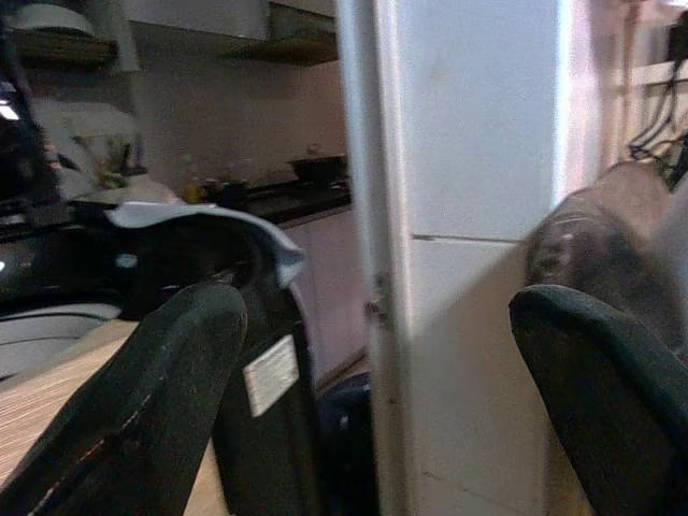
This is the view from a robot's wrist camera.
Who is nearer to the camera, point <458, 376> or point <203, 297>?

point <203, 297>

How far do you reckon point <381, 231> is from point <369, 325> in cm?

10.0

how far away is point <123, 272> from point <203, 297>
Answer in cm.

45.7

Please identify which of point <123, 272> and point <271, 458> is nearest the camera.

point <271, 458>

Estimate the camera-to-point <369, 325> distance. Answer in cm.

44.0

